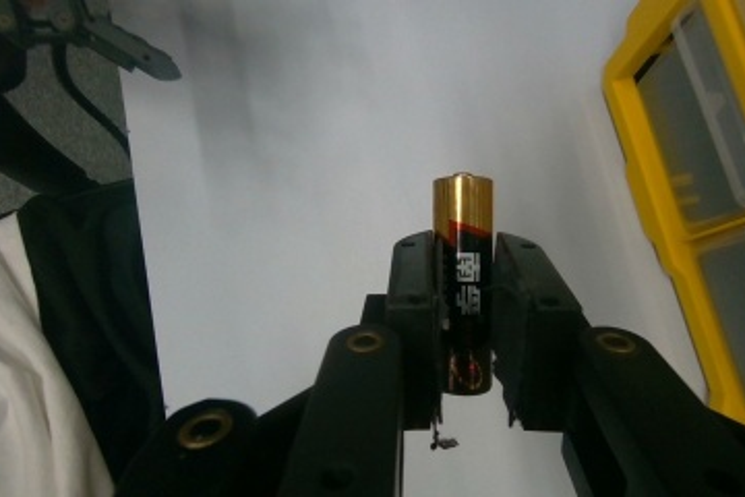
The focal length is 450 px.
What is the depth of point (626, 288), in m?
0.31
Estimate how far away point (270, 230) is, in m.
0.32
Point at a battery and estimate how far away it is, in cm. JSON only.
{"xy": [460, 191], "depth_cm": 10.1}
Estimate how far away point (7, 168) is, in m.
0.45
